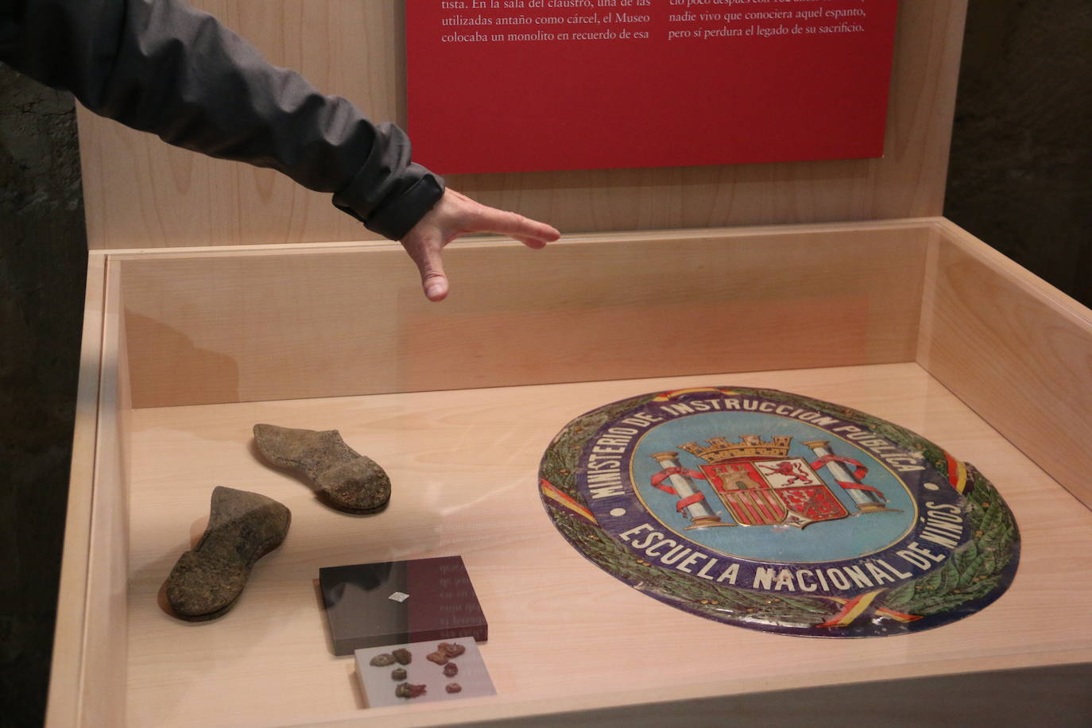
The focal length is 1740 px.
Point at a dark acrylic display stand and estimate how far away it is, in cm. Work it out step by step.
Position in the image: (406, 617)
Edges: (326, 605), (481, 605)
Span in pixels = 481 - 326 = 155 px
Real span ≈ 15.5 cm
Depth = focal length × real span / span in pixels = 1740 × 15.5 / 155 = 174.0 cm
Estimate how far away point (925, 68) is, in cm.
225.6
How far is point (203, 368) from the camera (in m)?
2.13
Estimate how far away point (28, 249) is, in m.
2.29
